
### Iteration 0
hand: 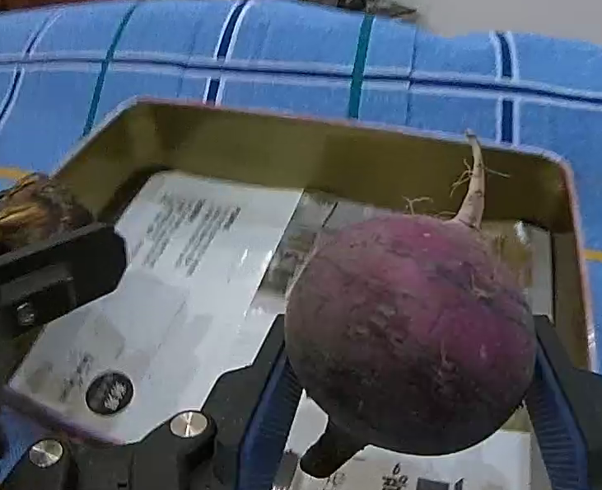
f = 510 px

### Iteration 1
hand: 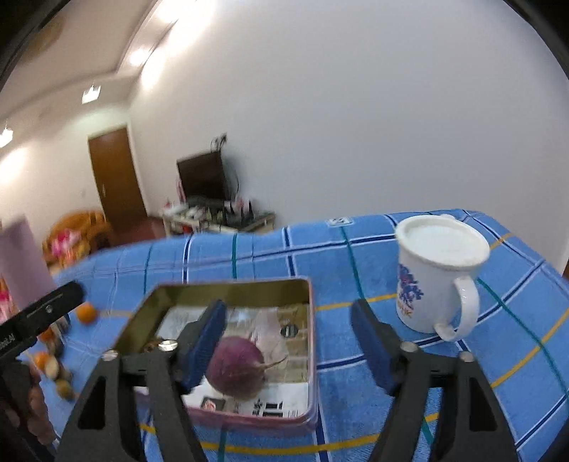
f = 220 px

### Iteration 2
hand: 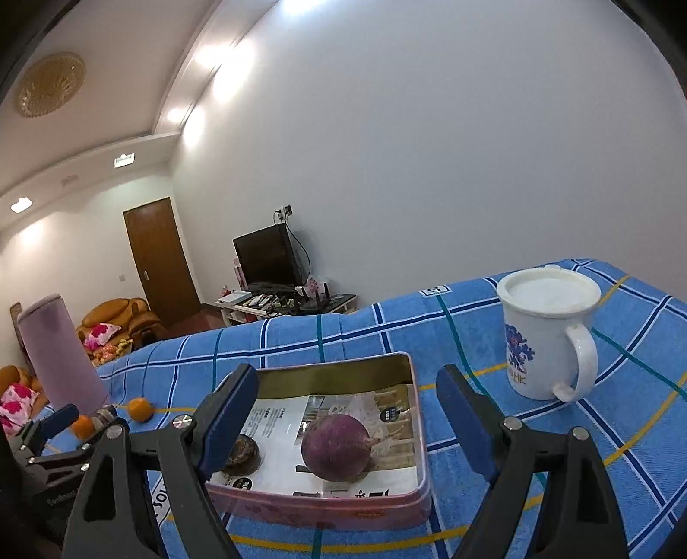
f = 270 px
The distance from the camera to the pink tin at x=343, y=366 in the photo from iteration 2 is 25.3 centimeters.
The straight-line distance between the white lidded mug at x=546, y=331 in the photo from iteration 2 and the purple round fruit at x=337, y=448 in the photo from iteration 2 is 17.4 centimeters.
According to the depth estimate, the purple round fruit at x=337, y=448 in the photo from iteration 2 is 15.1 centimeters from the camera.
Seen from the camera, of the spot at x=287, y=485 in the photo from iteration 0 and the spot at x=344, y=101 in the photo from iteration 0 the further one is the spot at x=344, y=101 in the photo from iteration 0.
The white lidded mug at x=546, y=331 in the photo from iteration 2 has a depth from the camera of 15.2 centimeters.
